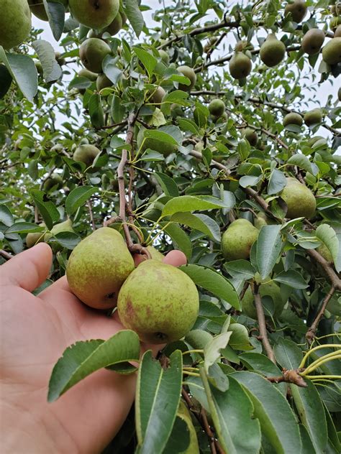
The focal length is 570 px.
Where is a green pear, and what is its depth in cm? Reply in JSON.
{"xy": [158, 302], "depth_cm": 41.2}
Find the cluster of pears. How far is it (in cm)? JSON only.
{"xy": [132, 287], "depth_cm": 42.4}
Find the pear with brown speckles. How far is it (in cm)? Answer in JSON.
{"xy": [99, 268], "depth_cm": 45.9}
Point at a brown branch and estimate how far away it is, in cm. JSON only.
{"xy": [262, 322], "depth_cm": 58.5}
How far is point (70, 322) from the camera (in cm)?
48.7
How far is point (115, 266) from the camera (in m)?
0.464
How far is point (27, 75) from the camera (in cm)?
45.8
